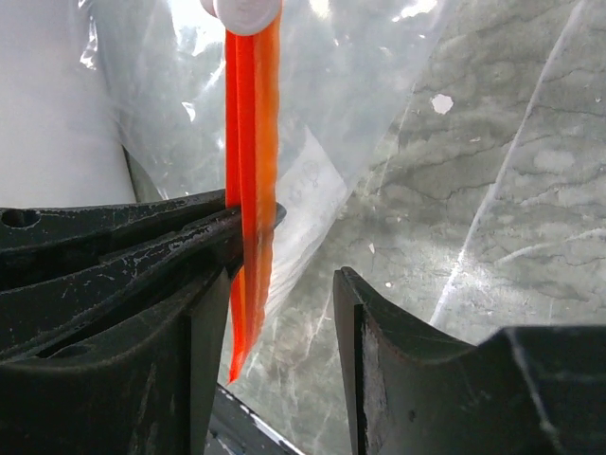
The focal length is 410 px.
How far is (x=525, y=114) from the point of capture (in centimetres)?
12.4

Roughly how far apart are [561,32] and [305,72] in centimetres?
10.0

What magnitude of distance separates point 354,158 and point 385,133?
19mm

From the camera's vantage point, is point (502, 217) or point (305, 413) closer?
point (502, 217)

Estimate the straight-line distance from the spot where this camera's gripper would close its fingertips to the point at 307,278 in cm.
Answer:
7.5

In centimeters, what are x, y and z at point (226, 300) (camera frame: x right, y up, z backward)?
(-2.8, -2.7, -15.2)

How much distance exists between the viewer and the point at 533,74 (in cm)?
12.0

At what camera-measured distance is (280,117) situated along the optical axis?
201 mm

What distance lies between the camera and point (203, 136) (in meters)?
0.259

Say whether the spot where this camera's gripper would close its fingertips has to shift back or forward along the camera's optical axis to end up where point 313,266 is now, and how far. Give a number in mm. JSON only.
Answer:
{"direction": "forward", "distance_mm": 67}

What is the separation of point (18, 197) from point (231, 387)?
0.704ft

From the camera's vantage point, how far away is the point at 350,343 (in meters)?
0.113

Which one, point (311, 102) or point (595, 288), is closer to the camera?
point (595, 288)

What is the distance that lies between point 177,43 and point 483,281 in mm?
220

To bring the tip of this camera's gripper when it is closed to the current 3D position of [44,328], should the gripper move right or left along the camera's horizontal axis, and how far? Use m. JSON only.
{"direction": "left", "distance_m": 0.055}

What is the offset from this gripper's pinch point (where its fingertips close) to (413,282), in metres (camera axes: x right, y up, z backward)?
(0.054, -0.005, -0.023)

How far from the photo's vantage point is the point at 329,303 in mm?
215

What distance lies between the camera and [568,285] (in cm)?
12.9

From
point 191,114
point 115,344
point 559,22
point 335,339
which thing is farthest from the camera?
point 191,114

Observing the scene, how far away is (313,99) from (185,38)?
111 mm

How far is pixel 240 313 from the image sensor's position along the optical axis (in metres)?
0.165

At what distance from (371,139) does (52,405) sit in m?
0.144

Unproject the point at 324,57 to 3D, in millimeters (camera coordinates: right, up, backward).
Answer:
(9, 72, -173)

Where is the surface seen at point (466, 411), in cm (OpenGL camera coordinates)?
(1.8, -2.0, -4.6)

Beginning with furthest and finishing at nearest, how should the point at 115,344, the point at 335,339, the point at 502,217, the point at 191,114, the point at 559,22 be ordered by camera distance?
the point at 191,114 > the point at 335,339 > the point at 502,217 > the point at 559,22 > the point at 115,344

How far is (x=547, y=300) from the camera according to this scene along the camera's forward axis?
135 millimetres

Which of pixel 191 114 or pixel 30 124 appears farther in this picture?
pixel 30 124
